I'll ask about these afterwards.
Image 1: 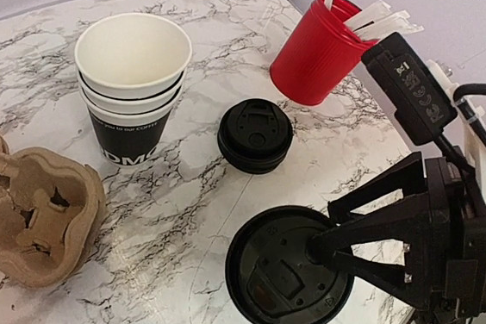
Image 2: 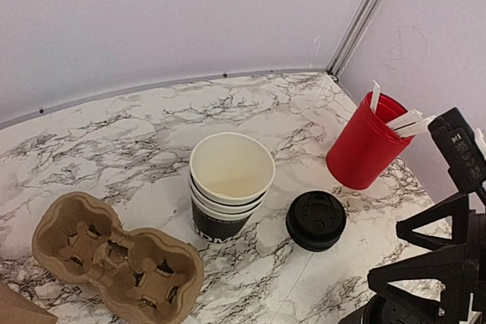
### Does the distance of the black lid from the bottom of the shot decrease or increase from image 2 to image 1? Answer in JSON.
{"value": "increase"}

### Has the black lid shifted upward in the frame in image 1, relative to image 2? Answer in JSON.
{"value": "yes"}

